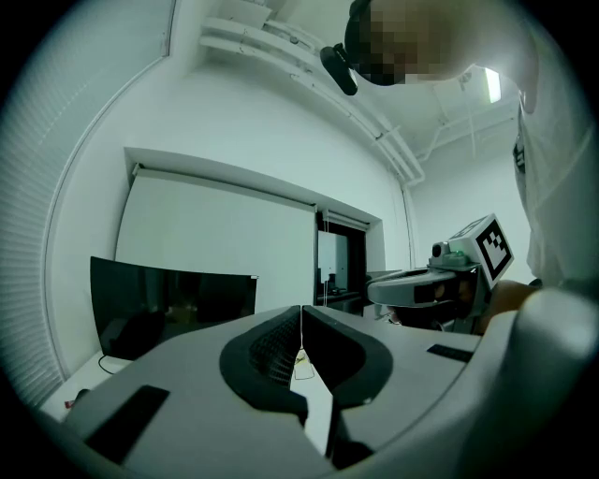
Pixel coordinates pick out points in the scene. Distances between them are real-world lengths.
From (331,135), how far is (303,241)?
1346 millimetres

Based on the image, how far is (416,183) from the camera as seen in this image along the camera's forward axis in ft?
7.251

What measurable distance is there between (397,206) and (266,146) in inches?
86.98

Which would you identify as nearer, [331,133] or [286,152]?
[286,152]

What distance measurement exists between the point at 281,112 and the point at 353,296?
210.4cm

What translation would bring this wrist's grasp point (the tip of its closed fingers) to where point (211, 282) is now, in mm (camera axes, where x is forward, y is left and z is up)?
(326, 317, -101)

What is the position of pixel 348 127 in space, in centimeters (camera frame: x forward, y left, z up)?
(156.9, -66.5, 151.3)

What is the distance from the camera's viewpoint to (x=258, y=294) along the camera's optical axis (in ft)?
2.791

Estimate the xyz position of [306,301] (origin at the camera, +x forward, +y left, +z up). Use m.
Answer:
(1.024, -0.051, -0.488)

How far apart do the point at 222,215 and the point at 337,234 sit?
1184mm

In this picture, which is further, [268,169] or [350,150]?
[350,150]

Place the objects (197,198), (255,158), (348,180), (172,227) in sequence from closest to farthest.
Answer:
(172,227), (197,198), (255,158), (348,180)

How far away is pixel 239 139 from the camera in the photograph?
806 millimetres

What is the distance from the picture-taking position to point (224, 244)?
31.45 inches

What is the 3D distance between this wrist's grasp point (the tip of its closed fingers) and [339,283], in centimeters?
152.2

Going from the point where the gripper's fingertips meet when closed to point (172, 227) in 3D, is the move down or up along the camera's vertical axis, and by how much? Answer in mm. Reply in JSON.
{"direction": "up", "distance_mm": 115}

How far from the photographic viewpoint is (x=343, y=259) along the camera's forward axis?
1.596 meters

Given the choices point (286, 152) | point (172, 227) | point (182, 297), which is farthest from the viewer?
point (286, 152)

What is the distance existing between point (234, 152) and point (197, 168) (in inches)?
10.23

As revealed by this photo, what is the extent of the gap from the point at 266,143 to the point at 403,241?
2.304 meters

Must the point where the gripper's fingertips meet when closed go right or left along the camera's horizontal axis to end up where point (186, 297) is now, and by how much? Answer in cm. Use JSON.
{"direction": "left", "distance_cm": 39.0}

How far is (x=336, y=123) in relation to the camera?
154.5 cm

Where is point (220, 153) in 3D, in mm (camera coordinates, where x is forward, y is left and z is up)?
(723, 489, 522)

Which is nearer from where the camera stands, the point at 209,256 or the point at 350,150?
the point at 209,256

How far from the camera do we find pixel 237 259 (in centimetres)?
82.5

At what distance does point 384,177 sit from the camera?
201.1cm

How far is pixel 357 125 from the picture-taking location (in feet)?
4.578
